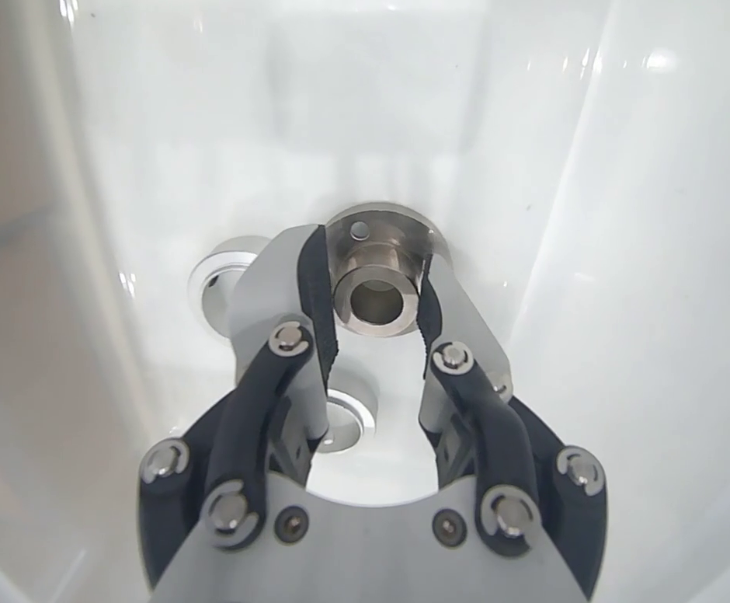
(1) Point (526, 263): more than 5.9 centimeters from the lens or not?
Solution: yes
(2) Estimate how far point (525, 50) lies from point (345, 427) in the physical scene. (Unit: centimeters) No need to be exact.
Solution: Just about 18 centimeters.
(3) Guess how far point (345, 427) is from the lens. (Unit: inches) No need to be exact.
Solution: It's roughly 8 inches from the lens.
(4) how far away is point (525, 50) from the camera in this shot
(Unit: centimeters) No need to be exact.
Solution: It's roughly 11 centimeters from the lens.
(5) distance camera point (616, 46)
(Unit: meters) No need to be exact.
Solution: Roughly 0.10 meters from the viewpoint.
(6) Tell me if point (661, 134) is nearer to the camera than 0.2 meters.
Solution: yes
